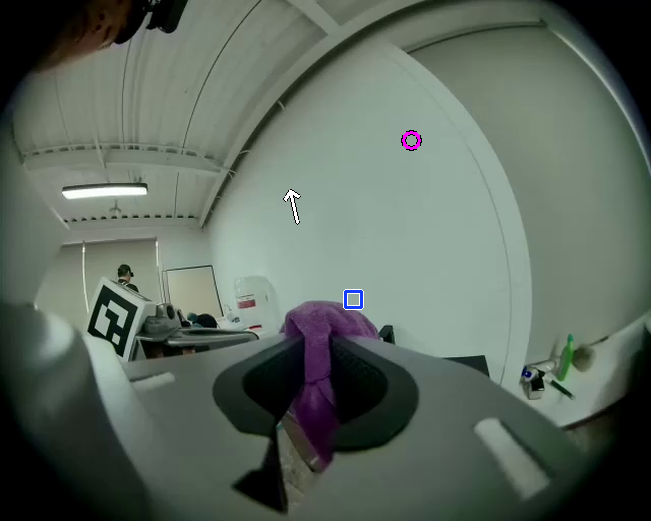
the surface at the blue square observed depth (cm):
82.0
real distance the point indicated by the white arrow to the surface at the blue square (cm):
86.7
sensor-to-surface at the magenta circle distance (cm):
53.8
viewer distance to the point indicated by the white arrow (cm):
107.1
